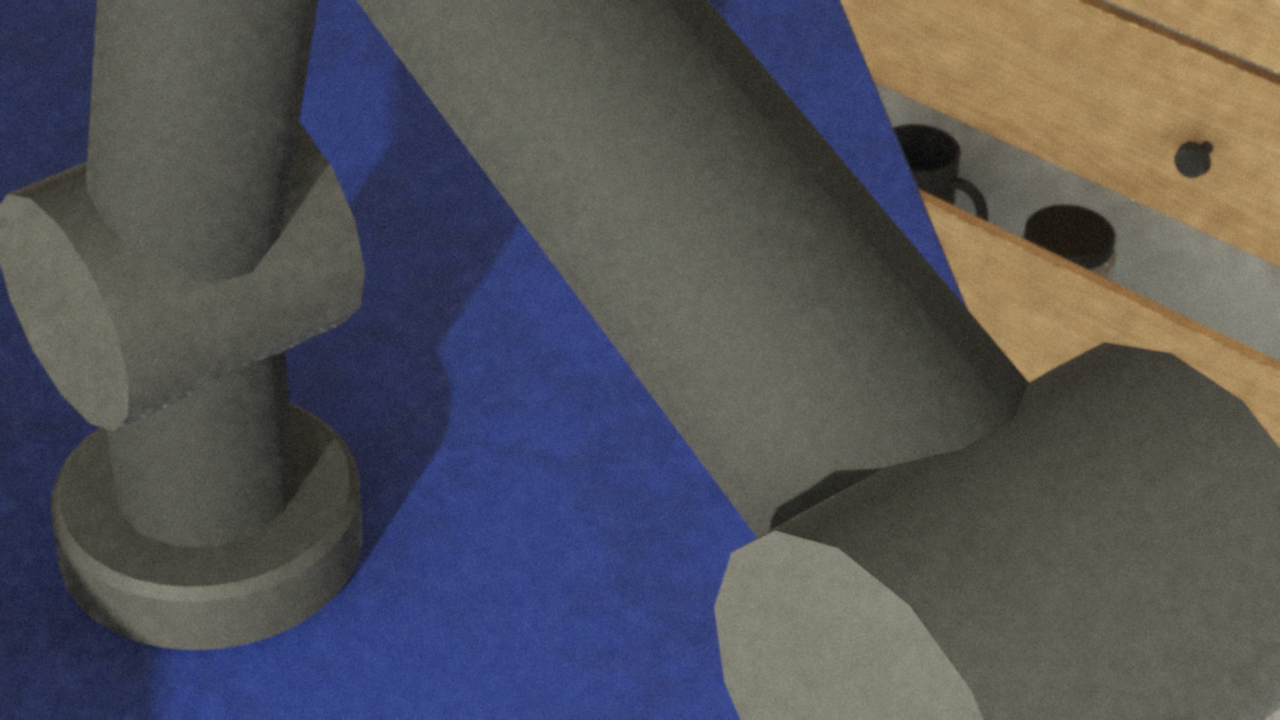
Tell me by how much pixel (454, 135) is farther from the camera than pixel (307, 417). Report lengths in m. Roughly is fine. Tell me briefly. About 0.21 m.
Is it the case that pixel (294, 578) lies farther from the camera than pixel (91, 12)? no
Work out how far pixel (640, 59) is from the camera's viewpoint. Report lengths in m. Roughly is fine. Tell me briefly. That's 0.64 m.
